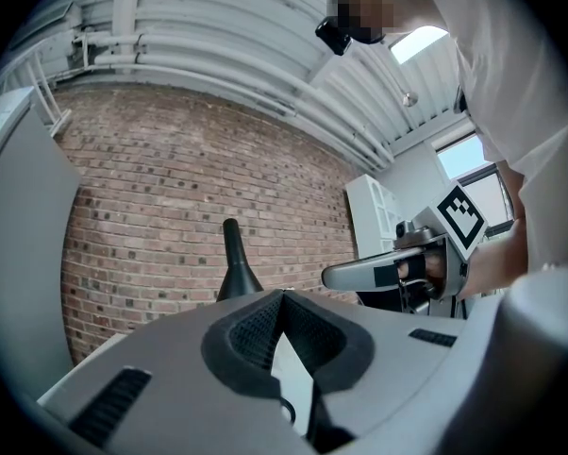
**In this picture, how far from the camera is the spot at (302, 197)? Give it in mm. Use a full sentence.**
The depth of the spot at (302, 197) is 1156 mm.

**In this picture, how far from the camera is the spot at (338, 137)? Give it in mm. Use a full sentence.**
The depth of the spot at (338, 137) is 1557 mm.

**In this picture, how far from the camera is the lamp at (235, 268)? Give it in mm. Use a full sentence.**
The depth of the lamp at (235, 268) is 284 mm.

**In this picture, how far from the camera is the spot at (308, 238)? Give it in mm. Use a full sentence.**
The depth of the spot at (308, 238) is 1082 mm.

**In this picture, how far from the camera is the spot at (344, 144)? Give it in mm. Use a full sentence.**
The depth of the spot at (344, 144) is 1639 mm.

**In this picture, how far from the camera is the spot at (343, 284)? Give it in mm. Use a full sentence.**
The depth of the spot at (343, 284) is 138 mm.

